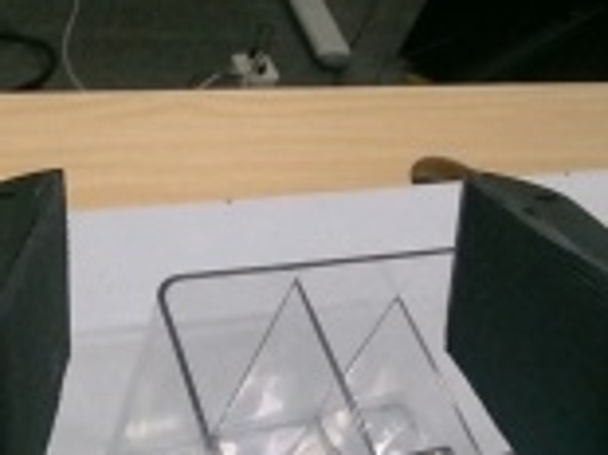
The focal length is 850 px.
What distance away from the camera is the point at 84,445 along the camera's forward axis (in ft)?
0.952

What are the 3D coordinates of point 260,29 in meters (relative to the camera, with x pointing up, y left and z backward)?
(0.371, 0.086, -1.601)

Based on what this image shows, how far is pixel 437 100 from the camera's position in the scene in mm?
531

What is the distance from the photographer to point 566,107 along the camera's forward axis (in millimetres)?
568

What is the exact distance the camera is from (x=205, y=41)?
60.12 inches

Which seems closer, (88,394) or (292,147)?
(88,394)

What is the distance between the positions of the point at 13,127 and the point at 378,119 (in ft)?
0.678

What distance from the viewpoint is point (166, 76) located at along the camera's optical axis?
4.691ft

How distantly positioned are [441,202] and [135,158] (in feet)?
0.505

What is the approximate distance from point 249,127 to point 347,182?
60 mm

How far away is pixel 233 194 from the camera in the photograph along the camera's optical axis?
16.63 inches

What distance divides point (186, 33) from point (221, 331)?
1347 mm

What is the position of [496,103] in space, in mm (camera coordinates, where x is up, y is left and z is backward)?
(77, -117, -548)

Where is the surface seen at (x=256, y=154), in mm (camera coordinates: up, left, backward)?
(38, 26, -446)

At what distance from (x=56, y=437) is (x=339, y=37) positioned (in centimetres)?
137.4

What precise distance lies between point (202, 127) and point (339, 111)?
0.285 feet

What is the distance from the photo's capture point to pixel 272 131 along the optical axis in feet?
1.518

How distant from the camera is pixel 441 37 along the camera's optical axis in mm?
1437

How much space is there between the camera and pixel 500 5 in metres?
1.339
